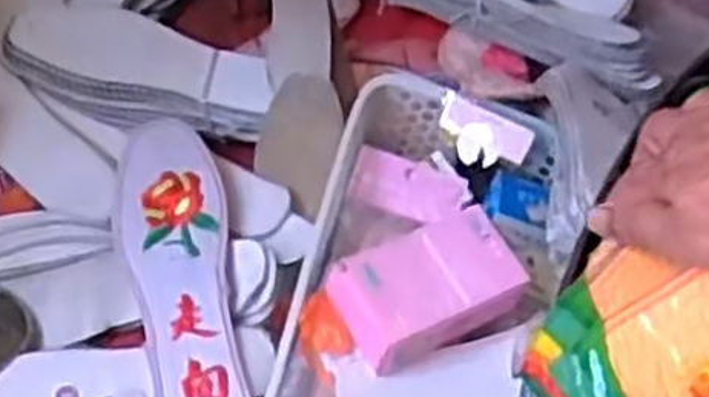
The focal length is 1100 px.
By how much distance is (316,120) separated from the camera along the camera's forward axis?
82.2cm

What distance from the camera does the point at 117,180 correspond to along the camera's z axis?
80.5 centimetres

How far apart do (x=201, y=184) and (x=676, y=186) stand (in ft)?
1.391

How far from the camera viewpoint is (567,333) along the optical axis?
0.480 meters

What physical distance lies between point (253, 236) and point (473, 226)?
0.168 m

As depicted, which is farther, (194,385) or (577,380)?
(194,385)

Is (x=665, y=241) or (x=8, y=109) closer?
(x=665, y=241)

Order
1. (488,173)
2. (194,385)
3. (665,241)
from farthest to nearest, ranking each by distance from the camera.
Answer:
(488,173)
(194,385)
(665,241)

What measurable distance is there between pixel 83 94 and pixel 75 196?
81 mm

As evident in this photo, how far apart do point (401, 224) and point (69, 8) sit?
31.9cm

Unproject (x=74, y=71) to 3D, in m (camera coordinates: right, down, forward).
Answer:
(-0.214, -0.097, 0.833)

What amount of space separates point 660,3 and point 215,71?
412mm

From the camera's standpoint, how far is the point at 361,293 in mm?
678

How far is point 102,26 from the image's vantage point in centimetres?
85.7

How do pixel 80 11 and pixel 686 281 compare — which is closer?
pixel 686 281

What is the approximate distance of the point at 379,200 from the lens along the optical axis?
30.76 inches

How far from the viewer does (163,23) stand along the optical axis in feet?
2.947

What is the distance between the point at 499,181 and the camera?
0.799 meters

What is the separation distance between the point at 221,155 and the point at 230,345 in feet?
0.562

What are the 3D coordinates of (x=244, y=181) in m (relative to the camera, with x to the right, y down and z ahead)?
(-0.082, -0.013, 0.816)

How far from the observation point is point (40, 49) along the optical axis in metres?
0.838

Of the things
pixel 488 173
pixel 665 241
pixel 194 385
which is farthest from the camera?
pixel 488 173

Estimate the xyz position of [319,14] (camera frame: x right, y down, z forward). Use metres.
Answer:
(-0.027, -0.145, 0.866)
